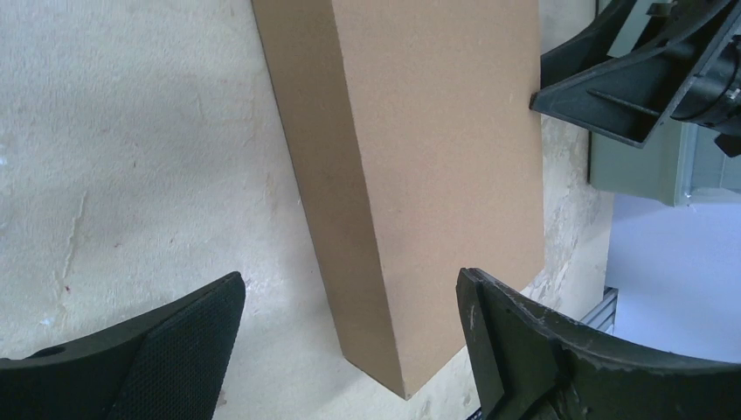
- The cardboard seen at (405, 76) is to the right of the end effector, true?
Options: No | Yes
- Yes
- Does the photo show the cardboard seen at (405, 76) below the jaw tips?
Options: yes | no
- no
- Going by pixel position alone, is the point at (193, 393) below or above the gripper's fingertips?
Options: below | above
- below
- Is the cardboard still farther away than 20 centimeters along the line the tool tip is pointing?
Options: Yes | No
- No
